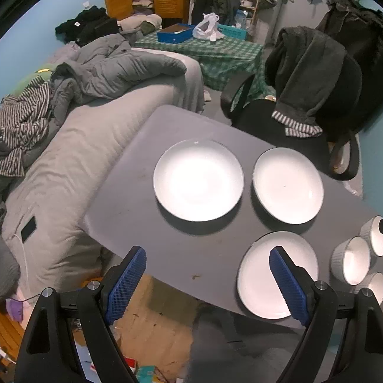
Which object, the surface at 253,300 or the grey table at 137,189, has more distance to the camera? grey table at 137,189
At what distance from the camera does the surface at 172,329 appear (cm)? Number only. 82.6
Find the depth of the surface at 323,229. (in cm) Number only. 32.8
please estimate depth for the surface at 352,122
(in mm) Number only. 543
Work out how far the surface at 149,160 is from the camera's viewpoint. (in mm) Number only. 389
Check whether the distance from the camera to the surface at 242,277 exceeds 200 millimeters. Yes
